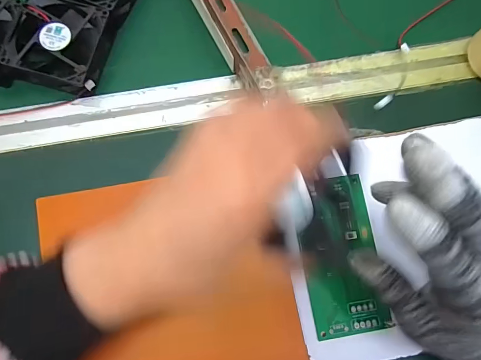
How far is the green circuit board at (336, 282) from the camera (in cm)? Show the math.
Edge pixels: (329, 179), (364, 333)
Actual span ≈ 13.7 cm
Apparent span = sqrt((364 - 329)^2 + (333 - 179)^2) = 158 px
Focal length ≈ 330 px
Distance = focal length * actual span / apparent span = 330 * 13.7 / 158 = 28.6 cm
